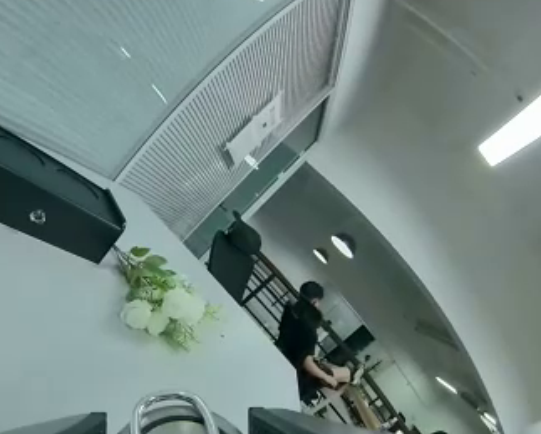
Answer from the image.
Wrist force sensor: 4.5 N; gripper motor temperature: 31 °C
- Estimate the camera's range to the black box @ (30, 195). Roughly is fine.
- 215 mm
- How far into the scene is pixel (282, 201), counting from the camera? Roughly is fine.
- 4114 mm
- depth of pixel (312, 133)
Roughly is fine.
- 2919 mm
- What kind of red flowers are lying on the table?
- The flowers are white, not red.
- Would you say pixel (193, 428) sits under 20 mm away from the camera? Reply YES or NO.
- NO
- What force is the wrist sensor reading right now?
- 4.5 N
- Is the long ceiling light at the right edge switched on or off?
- Switched on.
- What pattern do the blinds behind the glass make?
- They make a pattern of thin, closely spaced parallel lines.
